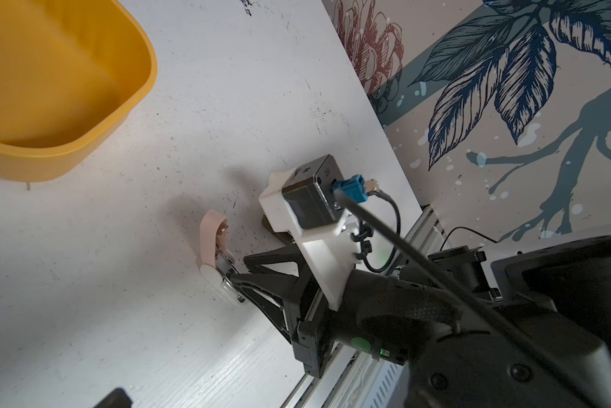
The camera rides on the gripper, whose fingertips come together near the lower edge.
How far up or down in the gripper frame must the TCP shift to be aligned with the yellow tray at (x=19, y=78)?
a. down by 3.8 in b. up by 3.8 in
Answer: b
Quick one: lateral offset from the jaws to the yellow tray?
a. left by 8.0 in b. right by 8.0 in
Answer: a
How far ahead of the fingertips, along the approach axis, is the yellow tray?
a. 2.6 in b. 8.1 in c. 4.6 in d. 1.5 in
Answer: b
